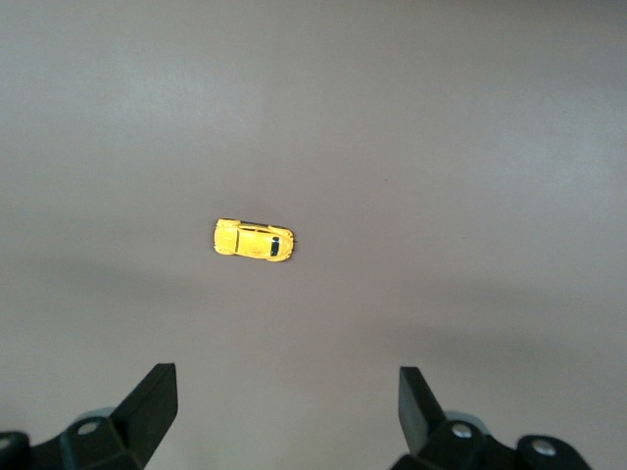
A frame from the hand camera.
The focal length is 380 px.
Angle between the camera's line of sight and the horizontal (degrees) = 80 deg
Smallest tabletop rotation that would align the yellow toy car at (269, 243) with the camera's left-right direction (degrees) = 7 deg
